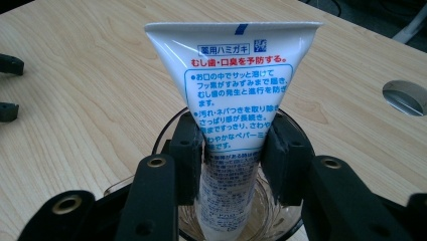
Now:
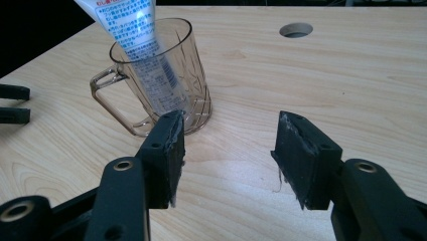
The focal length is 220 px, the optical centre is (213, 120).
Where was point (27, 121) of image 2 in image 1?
[14, 118]
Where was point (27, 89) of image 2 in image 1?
[21, 63]
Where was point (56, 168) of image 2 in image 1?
hidden
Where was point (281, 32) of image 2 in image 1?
[383, 90]
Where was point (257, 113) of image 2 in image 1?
out of view
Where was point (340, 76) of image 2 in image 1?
out of view
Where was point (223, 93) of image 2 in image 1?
hidden
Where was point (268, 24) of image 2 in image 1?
[367, 68]
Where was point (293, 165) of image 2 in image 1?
on the gripper
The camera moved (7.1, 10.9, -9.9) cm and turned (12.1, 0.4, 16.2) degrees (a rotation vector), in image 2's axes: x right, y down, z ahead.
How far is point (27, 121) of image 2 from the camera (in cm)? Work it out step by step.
Same point in image 1: (14, 118)
Lens distortion: small
Corrected for the turn = (14, 118) rotated by (-12.1, -0.4, -16.2) degrees = (16, 224)
Parallax in y = 224 - 121 = 103 px
Pixels from centre = 224 - 120 = 104 px
Depth = (focal length * move down - pixels from centre * move ahead) / parallax = (220 * 10.9 - 104 * (-9.9)) / 103 = (2398 - (-1029.6)) / 103 = 3427.6 / 103 = 33.3 cm
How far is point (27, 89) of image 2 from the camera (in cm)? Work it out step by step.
Same point in image 1: (21, 63)
Lens distortion: small
Corrected for the turn = (21, 63) rotated by (-12.1, -0.4, -16.2) degrees = (18, 165)
Parallax in y = 165 - 89 = 76 px
Pixels from centre = 165 - 120 = 45 px
Depth = (focal length * move down - pixels from centre * move ahead) / parallax = (220 * 10.9 - 45 * (-9.9)) / 76 = (2398 - (-445.5)) / 76 = 2843.5 / 76 = 37.4 cm
